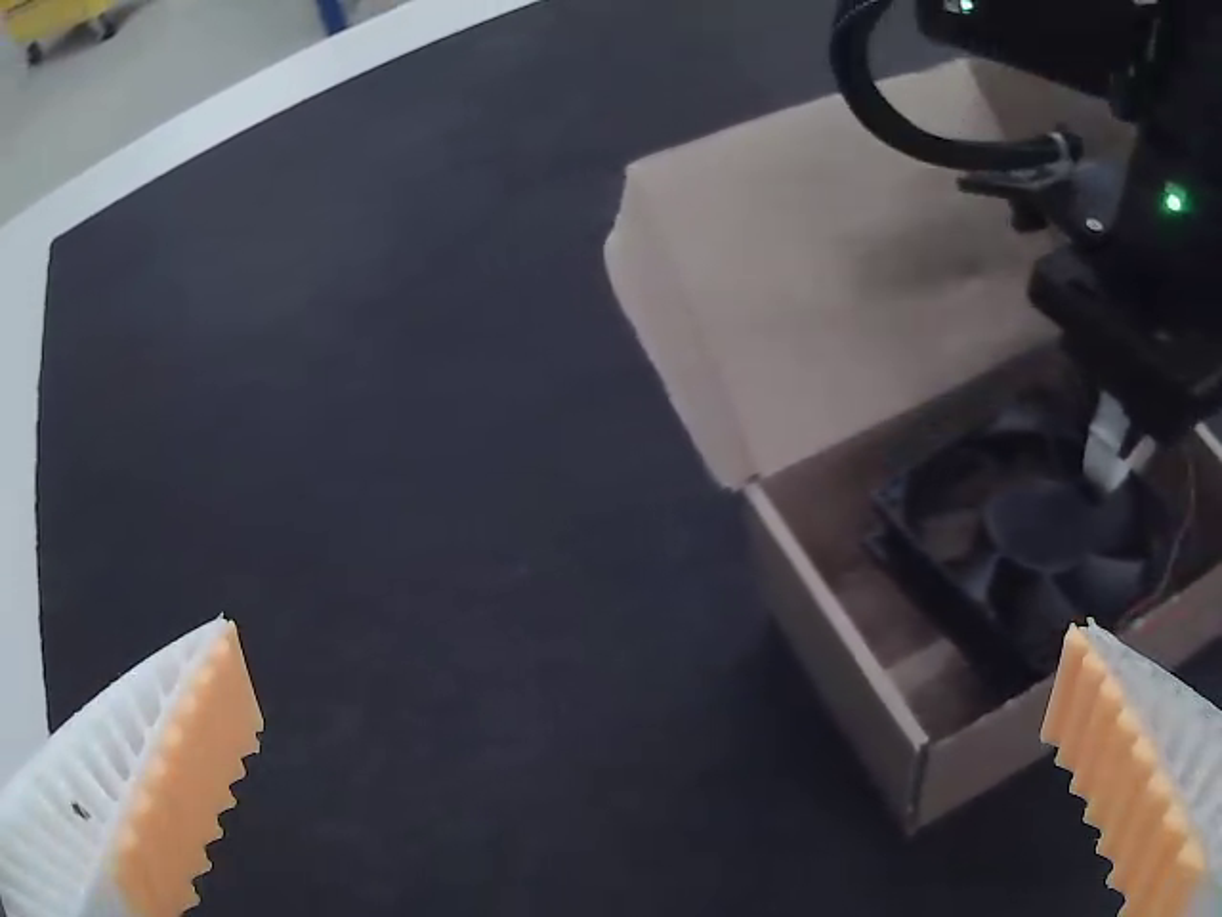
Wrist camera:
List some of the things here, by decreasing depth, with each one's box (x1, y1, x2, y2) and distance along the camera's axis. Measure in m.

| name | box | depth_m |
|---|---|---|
| cardboard box | [607, 63, 1222, 831] | 0.393 |
| black computer fan | [874, 405, 1169, 682] | 0.348 |

